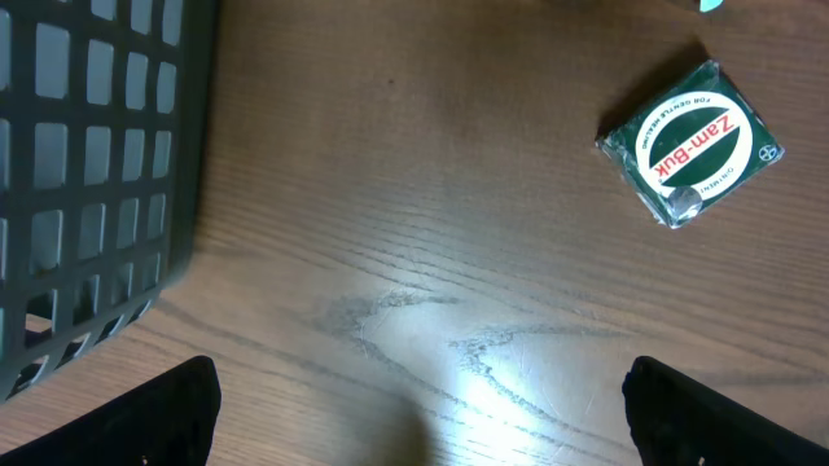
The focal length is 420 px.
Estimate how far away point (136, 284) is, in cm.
23.7
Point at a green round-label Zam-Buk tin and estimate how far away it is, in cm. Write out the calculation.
Pixel: (694, 144)
Edges: (656, 99), (725, 195)
Size in the image = √((725 − 656)² + (195 − 99)²) = 118 px
Actual size ≈ 6.1 cm
Distance = focal length × actual size / size in the image = 420 × 6.1 / 118 = 21.7 cm
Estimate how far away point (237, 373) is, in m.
0.31
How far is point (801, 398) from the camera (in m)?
0.25
